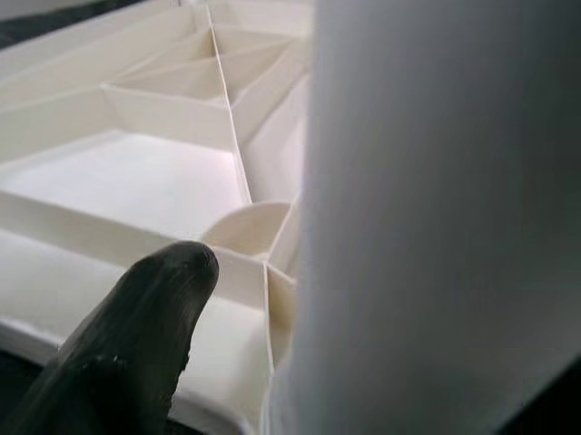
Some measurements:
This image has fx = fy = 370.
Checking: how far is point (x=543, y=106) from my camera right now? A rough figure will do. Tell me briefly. Maybe 0.07 m.
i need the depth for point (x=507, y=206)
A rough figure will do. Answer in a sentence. Point (x=507, y=206) sits about 0.07 m away.
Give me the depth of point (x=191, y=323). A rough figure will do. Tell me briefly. Close to 0.07 m.
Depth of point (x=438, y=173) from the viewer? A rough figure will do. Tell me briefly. About 0.08 m from the camera.
